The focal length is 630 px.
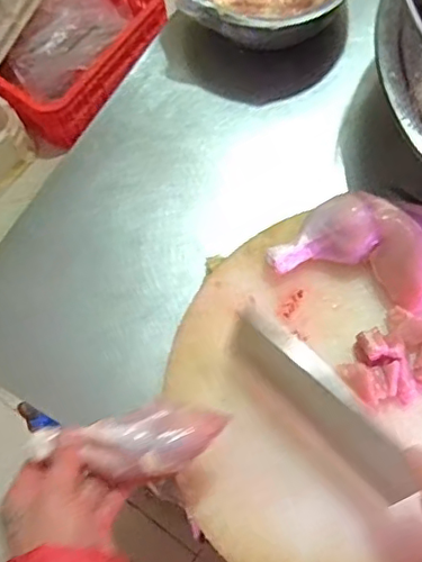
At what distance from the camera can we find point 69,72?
1.62 m

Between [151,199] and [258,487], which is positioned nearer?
[258,487]

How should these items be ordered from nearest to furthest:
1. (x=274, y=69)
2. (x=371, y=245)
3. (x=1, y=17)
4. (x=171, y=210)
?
(x=371, y=245) < (x=171, y=210) < (x=274, y=69) < (x=1, y=17)

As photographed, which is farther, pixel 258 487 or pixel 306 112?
pixel 306 112

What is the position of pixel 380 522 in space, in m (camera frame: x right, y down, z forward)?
(0.158, 0.224, 0.547)

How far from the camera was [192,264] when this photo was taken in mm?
643

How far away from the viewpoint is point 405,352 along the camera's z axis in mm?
581

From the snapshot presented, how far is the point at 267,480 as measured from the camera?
56.3 cm

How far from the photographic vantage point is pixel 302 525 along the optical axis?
54.8cm

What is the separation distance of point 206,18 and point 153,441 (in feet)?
1.45

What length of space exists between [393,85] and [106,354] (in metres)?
0.37

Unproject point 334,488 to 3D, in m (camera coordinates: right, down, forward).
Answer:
(0.116, 0.195, 0.562)

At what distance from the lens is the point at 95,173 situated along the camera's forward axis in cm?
68.3

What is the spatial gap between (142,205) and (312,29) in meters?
0.27

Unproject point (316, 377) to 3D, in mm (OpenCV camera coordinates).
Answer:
(88, 80, 510)

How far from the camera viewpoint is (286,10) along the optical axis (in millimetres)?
716

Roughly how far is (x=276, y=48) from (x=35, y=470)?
1.719ft

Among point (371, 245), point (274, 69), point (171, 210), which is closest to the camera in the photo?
point (371, 245)

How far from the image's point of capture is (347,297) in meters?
0.61

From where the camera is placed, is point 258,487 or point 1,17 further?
point 1,17

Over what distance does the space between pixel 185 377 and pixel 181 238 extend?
0.14 m

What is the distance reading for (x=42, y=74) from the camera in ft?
5.35

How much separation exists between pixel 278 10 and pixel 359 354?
38.4 centimetres
